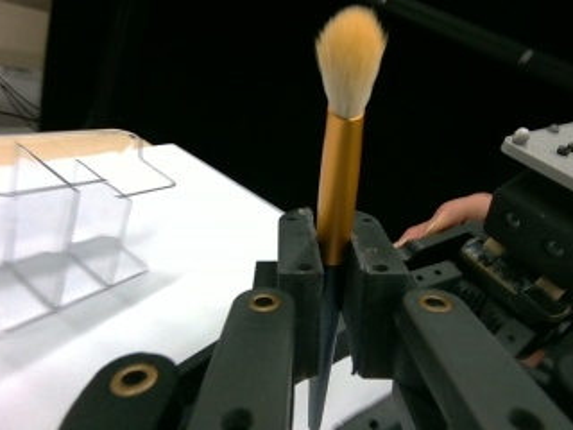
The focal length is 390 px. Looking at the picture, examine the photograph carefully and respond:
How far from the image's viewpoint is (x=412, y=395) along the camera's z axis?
0.067 metres

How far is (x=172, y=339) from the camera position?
28.0cm

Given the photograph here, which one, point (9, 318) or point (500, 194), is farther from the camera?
point (9, 318)

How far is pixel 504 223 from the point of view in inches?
6.02

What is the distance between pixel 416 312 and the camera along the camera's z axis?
0.216 feet

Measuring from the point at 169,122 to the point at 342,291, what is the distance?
111.8cm

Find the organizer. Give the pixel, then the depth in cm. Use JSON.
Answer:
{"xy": [40, 233], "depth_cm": 21.5}

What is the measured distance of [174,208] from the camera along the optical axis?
16.96 inches

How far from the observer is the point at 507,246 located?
0.158 metres

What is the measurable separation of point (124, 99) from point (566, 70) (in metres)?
1.092

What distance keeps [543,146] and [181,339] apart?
251 millimetres

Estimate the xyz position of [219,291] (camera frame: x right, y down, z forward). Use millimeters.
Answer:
(-59, 68, 345)

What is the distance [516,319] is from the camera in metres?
0.147

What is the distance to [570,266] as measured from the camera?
13.6 centimetres

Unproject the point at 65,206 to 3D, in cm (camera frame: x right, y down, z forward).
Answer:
(-12.4, -0.5, 21.8)

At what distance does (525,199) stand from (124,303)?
0.267 meters

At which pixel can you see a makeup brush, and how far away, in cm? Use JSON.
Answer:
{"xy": [339, 180], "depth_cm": 8.3}

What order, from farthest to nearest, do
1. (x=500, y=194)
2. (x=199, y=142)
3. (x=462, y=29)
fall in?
(x=199, y=142) > (x=462, y=29) > (x=500, y=194)

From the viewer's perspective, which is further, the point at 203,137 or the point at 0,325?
the point at 203,137
